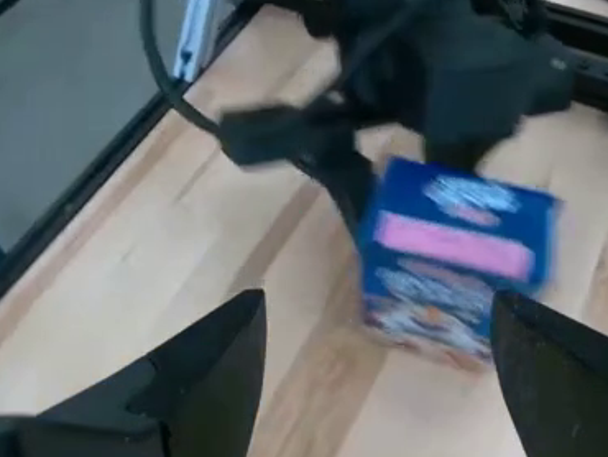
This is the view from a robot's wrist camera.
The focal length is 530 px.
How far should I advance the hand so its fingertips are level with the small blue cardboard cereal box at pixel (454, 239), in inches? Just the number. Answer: 4.1
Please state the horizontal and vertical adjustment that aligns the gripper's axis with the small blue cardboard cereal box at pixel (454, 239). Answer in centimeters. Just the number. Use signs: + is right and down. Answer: +3.9, +2.7
